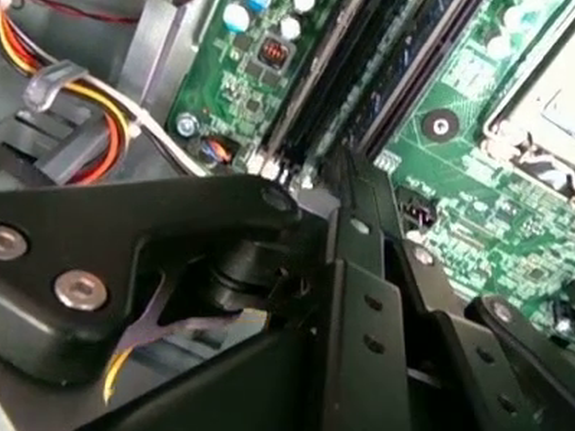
Query: Compute the depth of the surface at column 350, row 270 in camera coordinates. Measure in inches.
Result: Approximately 4.0 in.
Query: Compute the depth of the surface at column 500, row 322 in camera coordinates. Measure in inches.
Result: Approximately 4.6 in.
Query: Compute the depth of the surface at column 16, row 245 in camera coordinates. Measure in inches.
Result: Approximately 3.0 in.
Query: Compute the depth of the surface at column 448, row 378 in camera coordinates. Measure in inches.
Result: Approximately 3.6 in.
